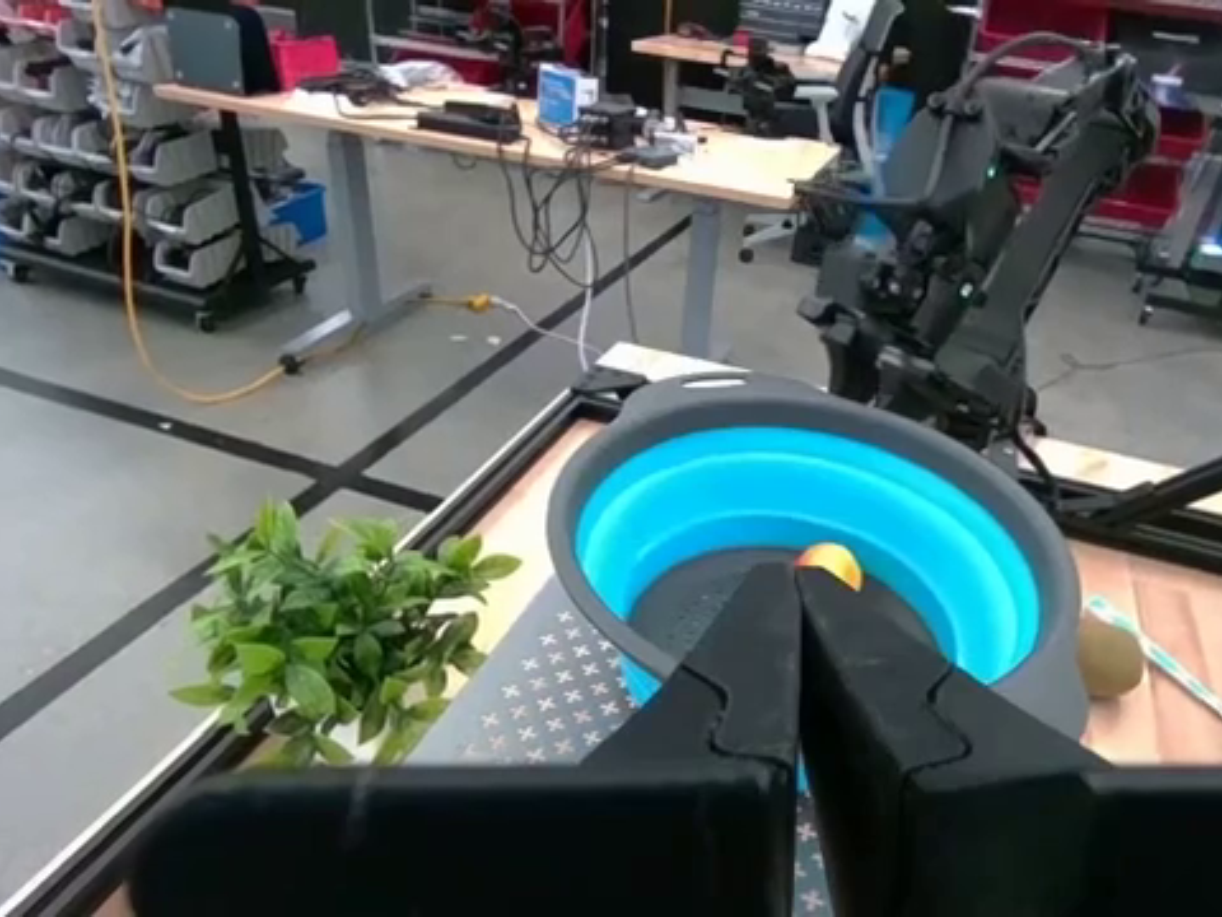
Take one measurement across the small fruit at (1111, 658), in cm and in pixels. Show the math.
Real span ≈ 4.8 cm
Endpoints: (1111, 625), (1111, 696)
Span in the image = 696 - 625 = 71 px
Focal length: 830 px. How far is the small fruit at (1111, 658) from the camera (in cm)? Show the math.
Distance = focal length · real span / span in the image = 830 · 4.8 / 71 = 56.1 cm
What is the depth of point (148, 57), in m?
2.319
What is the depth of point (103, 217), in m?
2.692
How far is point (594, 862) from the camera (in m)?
0.035
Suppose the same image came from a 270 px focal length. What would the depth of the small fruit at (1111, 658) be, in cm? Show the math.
Distance = focal length · real span / span in the image = 270 · 4.8 / 71 = 18.3 cm
